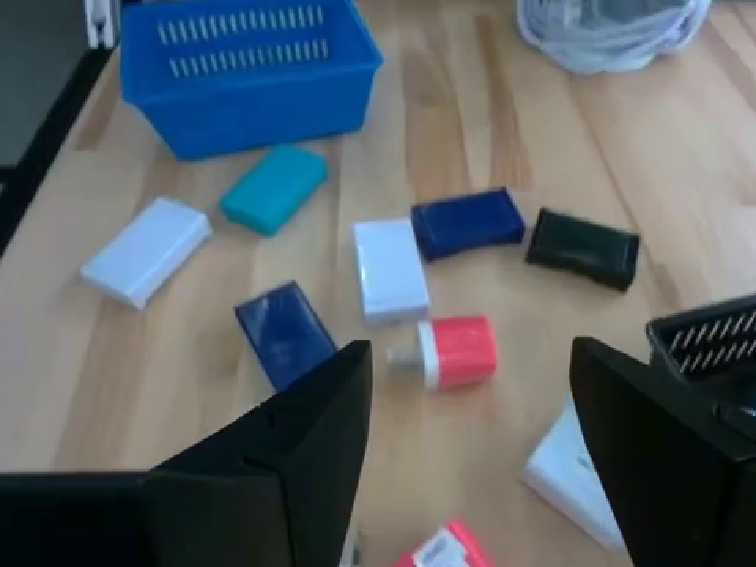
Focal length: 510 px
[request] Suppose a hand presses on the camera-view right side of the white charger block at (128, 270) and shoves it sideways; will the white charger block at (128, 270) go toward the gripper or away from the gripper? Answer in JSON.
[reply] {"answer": "away from the gripper"}
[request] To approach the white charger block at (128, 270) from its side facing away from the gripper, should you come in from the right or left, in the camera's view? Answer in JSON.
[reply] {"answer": "left"}
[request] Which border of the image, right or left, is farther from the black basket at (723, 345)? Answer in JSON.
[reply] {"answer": "left"}
